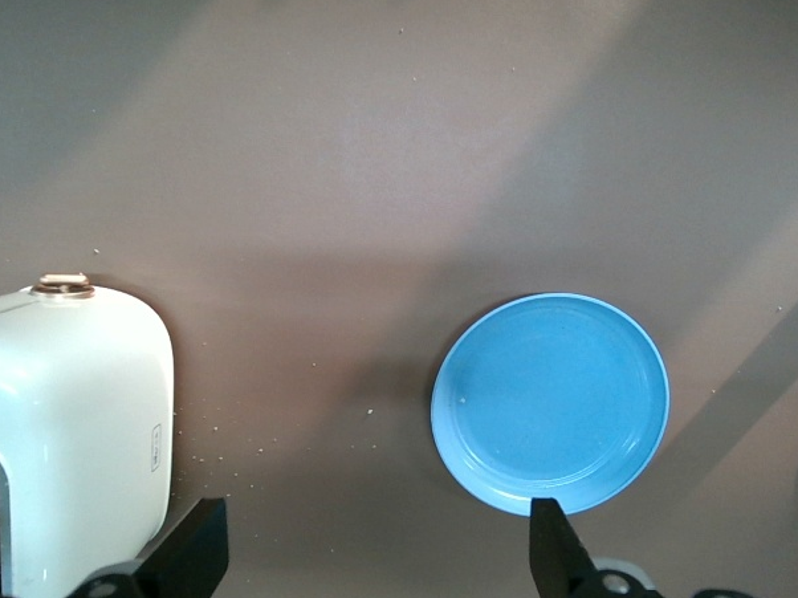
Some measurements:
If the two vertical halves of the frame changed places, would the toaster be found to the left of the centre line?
no
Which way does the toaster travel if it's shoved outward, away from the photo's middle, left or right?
left
